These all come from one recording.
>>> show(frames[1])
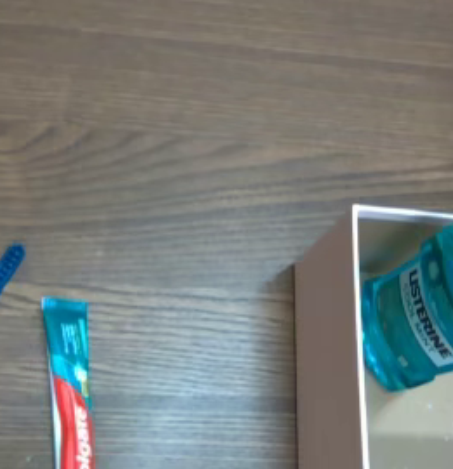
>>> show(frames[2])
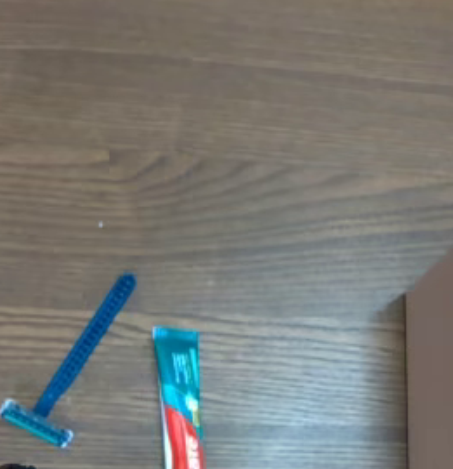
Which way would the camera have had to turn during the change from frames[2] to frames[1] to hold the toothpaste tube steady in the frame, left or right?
left
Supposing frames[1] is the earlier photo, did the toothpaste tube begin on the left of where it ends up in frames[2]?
yes
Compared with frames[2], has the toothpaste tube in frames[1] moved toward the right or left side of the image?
left
